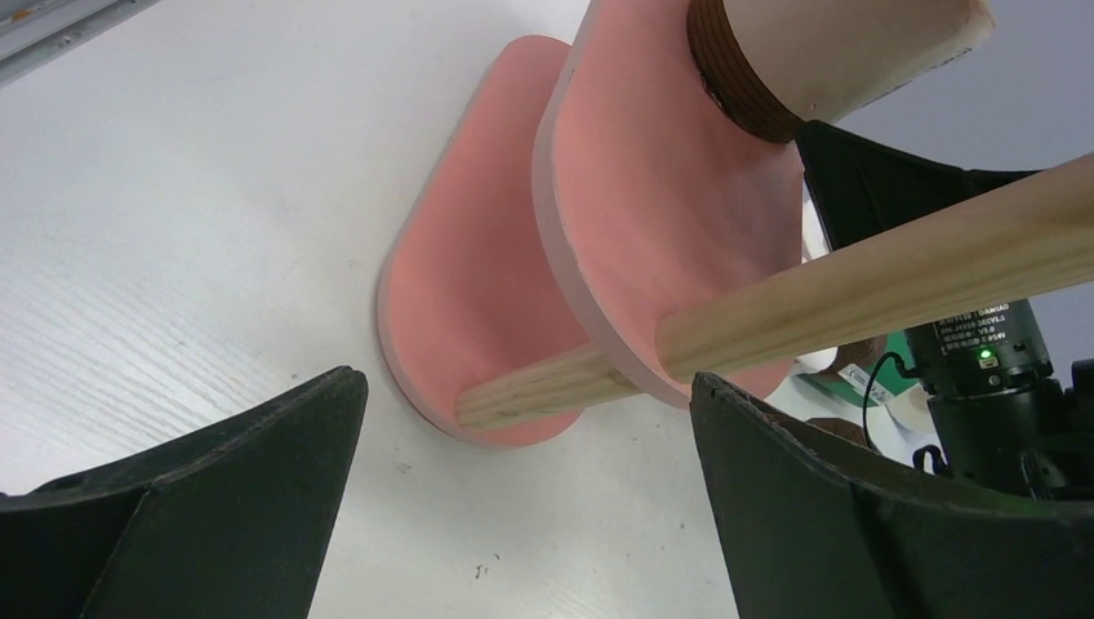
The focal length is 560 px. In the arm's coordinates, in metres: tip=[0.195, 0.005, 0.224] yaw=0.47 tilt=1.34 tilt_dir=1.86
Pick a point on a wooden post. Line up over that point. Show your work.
Wooden post: at (1000, 250)
Where the gripper would land: (299, 465)
Gap right in the image ≈ 0.083 m
Gap up in the image ≈ 0.029 m
Image right, in the arm's axes = (cos(yaw), sin(yaw)) = (cos(0.47), sin(0.47)) = (0.892, 0.453)
Image up, in the arm's axes = (-sin(yaw), cos(yaw)) = (-0.453, 0.892)
Move = gap right × image right + gap up × image up = 0.083 × (0.892, 0.453) + 0.029 × (-0.453, 0.892) = (0.061, 0.063) m
New position = tip + move = (0.195, 0.005) + (0.061, 0.063) = (0.256, 0.068) m
Length of the move = √(0.061² + 0.063²) = 0.088 m
Lined up before the move (within 0.02 m)? 0.088 ≥ 0.02, so no
